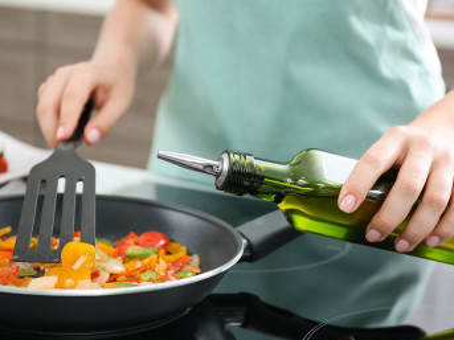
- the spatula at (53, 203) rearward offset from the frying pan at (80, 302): 0.18 m.
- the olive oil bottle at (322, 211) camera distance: 1.02 m.
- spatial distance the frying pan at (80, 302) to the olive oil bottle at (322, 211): 0.25 m.
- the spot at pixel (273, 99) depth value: 1.40 m.
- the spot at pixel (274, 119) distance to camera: 1.41 m.
